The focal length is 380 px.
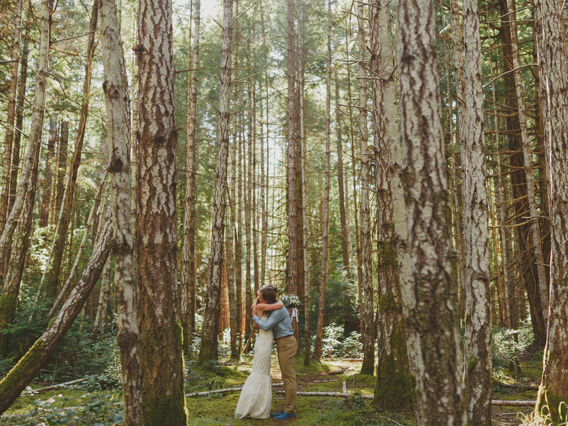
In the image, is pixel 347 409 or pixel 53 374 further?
pixel 53 374

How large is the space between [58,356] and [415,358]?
735 cm

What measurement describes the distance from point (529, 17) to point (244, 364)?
13.5m

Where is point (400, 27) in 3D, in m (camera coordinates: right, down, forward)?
(0.81, -1.29, 2.70)

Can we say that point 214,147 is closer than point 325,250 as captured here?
No

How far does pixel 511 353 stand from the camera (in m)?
8.51

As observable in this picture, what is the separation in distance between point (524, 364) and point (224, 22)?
11065 millimetres

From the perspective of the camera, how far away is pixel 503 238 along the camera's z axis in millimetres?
11455

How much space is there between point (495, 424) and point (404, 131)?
4.17 m

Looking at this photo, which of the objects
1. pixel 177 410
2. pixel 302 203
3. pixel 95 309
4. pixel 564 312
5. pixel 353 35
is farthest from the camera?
pixel 95 309

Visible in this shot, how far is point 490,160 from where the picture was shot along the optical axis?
12.6m

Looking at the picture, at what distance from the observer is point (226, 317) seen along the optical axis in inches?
749

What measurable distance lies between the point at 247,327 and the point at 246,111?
9266 millimetres

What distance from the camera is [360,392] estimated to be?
20.6 ft

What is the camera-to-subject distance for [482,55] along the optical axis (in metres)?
12.2

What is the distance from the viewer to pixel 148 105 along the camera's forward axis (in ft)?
12.4

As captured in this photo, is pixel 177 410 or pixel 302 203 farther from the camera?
pixel 302 203

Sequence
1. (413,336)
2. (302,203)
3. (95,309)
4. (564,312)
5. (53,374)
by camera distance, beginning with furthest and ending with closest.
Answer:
(95,309), (302,203), (53,374), (564,312), (413,336)

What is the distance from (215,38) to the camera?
16928 millimetres

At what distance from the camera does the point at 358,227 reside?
15.6 metres

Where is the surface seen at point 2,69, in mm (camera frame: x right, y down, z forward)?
(-7846, -3994, 10516)

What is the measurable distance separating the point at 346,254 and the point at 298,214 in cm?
639

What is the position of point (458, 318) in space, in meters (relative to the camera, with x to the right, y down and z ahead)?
(1.10, 0.67, 2.46)
